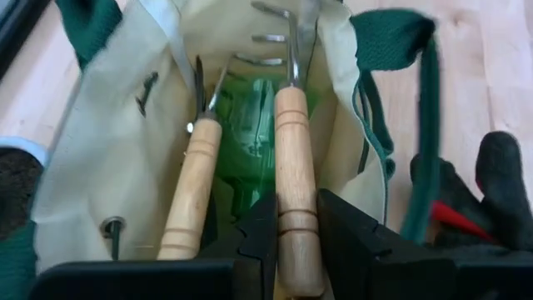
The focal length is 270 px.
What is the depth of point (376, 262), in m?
0.056
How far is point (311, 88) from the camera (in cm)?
15.7
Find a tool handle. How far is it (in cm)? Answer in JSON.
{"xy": [298, 251], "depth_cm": 8.9}
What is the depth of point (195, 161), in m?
0.135
